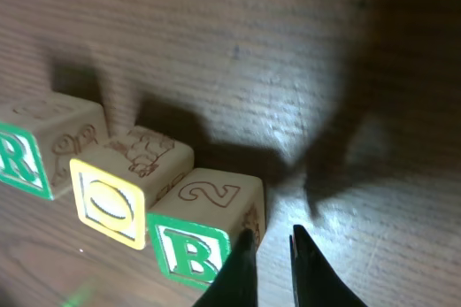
Q1. Was the camera aimed too far left to have the pale block at (40, 130) centred?
a) yes
b) no
A1. b)

Q2. Would a block dropped immediately to the image-right of the pale block at (40, 130) crowd the space between the pale block at (40, 130) and the green block at (191, 244)?
a) no
b) yes
A2. b)

Q3. Suppose the picture is reflected across a vertical line. Would the yellow block at (109, 197) then sit to the left or right of the green block at (191, 244)?
a) left
b) right
A3. b)

Q4. Starting at the middle of the photo, does the path to the yellow block at (109, 197) head towards or away from the right border?
a) away from
b) towards
A4. a)

